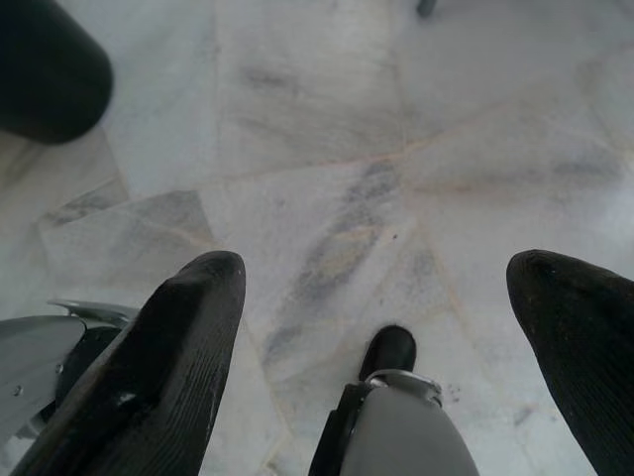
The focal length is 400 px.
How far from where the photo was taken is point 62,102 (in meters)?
0.747

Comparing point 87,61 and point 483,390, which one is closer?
point 483,390

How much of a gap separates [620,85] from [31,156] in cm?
106.1

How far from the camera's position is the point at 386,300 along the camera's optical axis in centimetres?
62.5

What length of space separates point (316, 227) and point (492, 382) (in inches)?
13.87

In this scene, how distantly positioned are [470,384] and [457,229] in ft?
0.758

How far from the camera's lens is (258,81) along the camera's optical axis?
2.311 feet

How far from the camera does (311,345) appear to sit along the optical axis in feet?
2.097

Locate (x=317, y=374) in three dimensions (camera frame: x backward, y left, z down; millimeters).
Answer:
(-633, -5, 223)

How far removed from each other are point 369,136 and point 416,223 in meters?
0.162

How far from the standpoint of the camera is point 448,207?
0.622 metres

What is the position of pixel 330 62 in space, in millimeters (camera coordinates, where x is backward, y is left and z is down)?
(-682, -28, -287)

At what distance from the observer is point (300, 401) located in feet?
2.081

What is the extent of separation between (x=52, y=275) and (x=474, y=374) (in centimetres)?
76.4

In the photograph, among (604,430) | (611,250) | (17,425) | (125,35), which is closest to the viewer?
(604,430)

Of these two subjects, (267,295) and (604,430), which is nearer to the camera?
(604,430)

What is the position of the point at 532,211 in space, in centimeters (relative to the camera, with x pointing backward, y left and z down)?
(-60.4, -32.9, -3.1)

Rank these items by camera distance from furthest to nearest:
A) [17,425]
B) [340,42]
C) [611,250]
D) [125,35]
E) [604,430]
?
1. [125,35]
2. [340,42]
3. [611,250]
4. [17,425]
5. [604,430]

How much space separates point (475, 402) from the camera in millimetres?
591

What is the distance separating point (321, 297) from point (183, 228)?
0.882ft

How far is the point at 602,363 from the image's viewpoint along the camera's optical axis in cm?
6.7

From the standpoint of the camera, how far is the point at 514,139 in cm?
61.5

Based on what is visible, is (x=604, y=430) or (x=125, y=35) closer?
(x=604, y=430)
